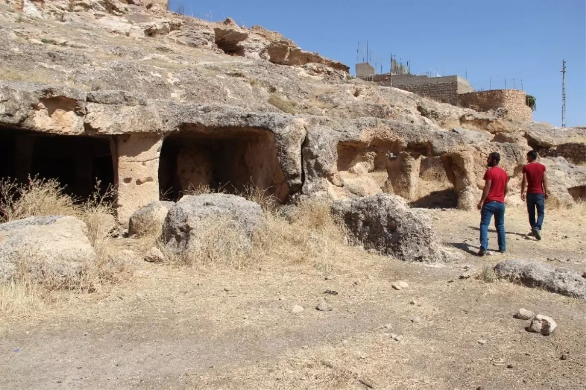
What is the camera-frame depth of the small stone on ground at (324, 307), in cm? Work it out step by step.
Edge pixels: (316, 305), (332, 309)
True size parallel to the image plane ≈ 14.3 cm
Apparent size = sqrt((332 - 316)^2 + (309 - 305)^2) = 16 px
Focal length ≈ 480 px
Depth = focal length * true size / apparent size = 480 * 14.3 / 16 = 429.0 cm
